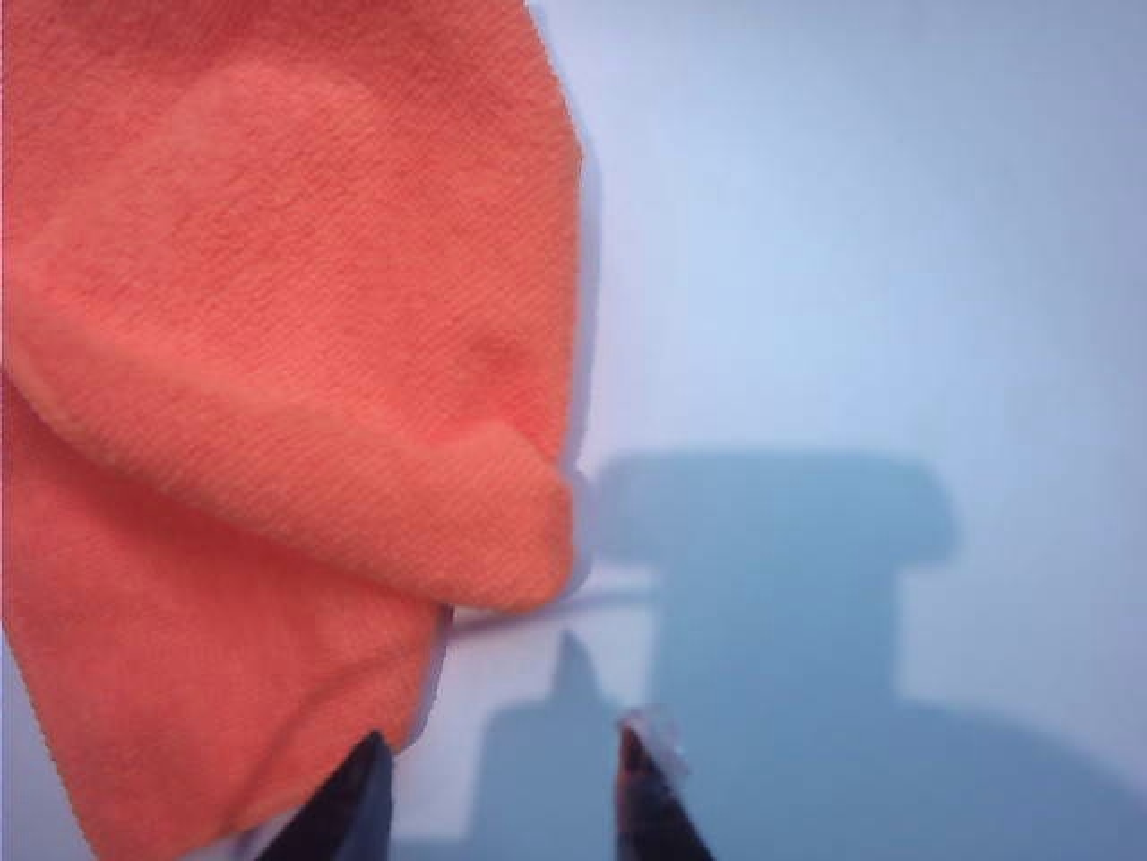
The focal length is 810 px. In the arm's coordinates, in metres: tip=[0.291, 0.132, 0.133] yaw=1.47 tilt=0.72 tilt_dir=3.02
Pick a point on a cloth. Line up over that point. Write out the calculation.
Cloth: pixel (267, 413)
Spot straight below the gripper: (540, 658)
Offset right in the picture ≈ -0.051 m
Offset up in the picture ≈ 0.048 m
Picture right, in the arm's axes = (cos(yaw), sin(yaw)) = (cos(1.47), sin(1.47)) = (0.101, 0.995)
Picture up, in the arm's axes = (-sin(yaw), cos(yaw)) = (-0.995, 0.101)
Move = offset right * picture right + offset up * picture up = -0.051 * (0.101, 0.995) + 0.048 * (-0.995, 0.101) = (-0.053, -0.046) m
Goal = tip + move = (0.291, 0.132) + (-0.053, -0.046) = (0.238, 0.086) m
Length of the move = sqrt((-0.053)^2 + (-0.046)^2) = 0.070 m
Lined up before moving (within 0.02 m)? 0.070 >= 0.02, so no
